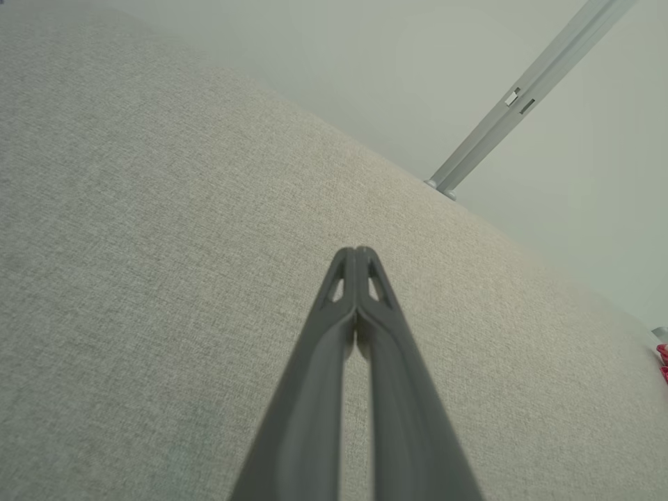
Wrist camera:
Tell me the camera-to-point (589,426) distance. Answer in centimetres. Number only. 28.0
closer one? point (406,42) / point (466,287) point (466,287)
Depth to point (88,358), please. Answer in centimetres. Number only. 14.7
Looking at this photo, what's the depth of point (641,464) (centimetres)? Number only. 28.7
